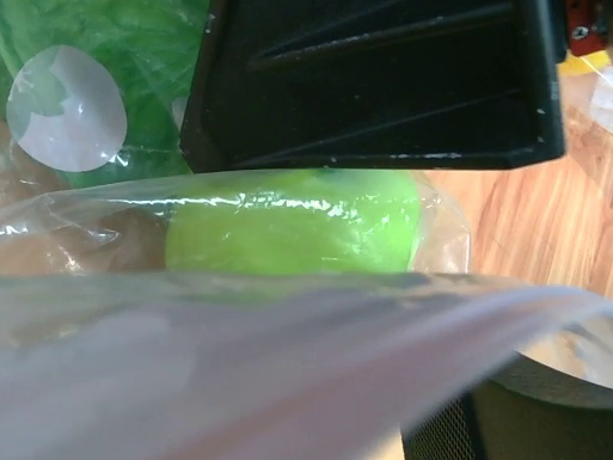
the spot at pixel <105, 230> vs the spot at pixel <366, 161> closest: spot at pixel <366, 161>
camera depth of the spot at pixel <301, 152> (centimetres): 9.7
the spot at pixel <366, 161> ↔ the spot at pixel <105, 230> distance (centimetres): 9.5
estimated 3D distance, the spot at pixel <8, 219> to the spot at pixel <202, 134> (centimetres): 8.5
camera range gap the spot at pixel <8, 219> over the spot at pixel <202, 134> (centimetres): 4.1
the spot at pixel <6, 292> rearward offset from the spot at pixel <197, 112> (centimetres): 3.9
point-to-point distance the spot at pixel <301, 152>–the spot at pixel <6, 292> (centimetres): 10.5
